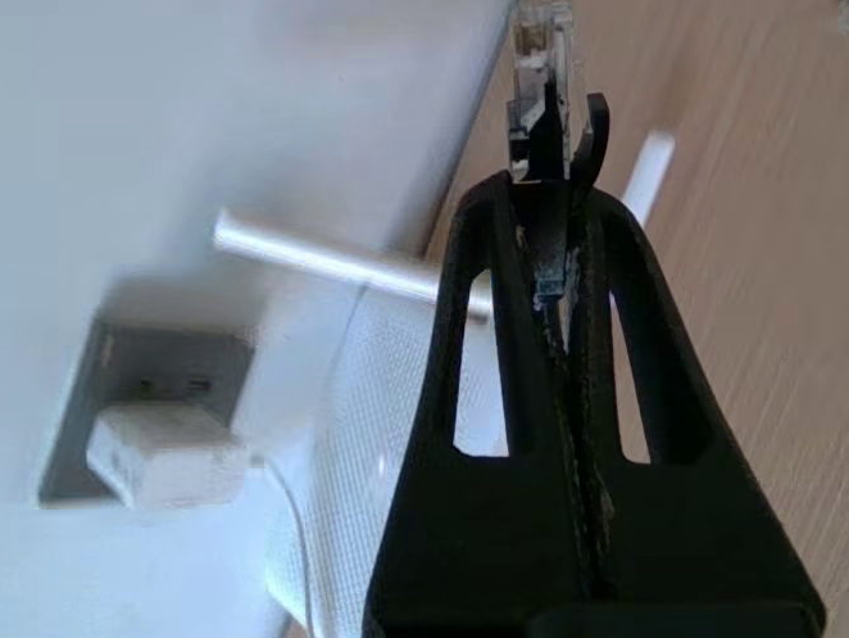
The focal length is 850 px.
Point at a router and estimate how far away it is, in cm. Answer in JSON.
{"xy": [366, 413], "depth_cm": 46.8}
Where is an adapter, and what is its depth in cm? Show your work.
Position in the image: (166, 455)
Opposite edges: (86, 456), (246, 456)
Apparent size = 246 − 86 = 160 px
True size ≈ 7.2 cm
Distance = focal length × true size ÷ apparent size = 850 × 7.2 ÷ 160 = 38.2 cm
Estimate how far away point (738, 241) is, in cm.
39.5
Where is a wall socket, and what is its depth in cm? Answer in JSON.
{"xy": [101, 375], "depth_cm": 38.4}
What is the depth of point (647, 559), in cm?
7.4
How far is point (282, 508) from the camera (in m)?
0.50
